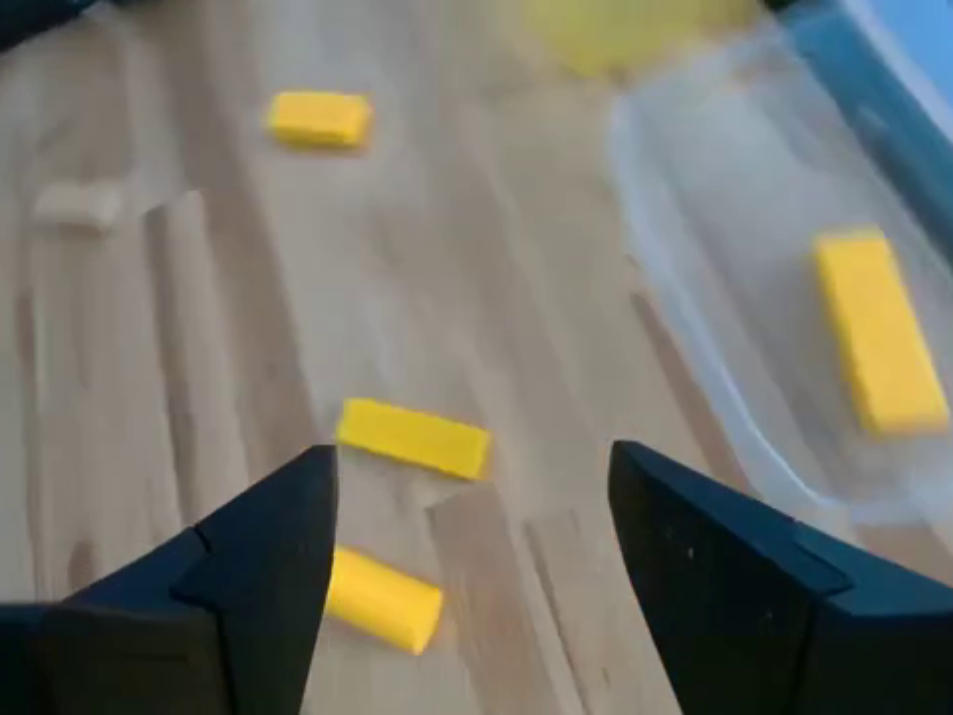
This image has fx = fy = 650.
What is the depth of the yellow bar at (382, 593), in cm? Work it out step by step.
True size ≈ 2.9 cm
Endpoints: (366, 630), (393, 570)
Size in pixels = √((393 − 366)² + (630 − 570)²) = 66 px
Distance = focal length × true size ÷ size in pixels = 650 × 2.9 ÷ 66 = 28.6 cm
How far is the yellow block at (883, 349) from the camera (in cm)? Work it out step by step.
True size ≈ 9.5 cm
Endpoints: (846, 231), (909, 432)
Size in pixels = √((909 − 846)² + (432 − 231)²) = 211 px
Distance = focal length × true size ÷ size in pixels = 650 × 9.5 ÷ 211 = 29.3 cm
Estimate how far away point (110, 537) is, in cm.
36.1
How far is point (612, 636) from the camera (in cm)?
28.5
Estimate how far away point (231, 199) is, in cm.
42.3
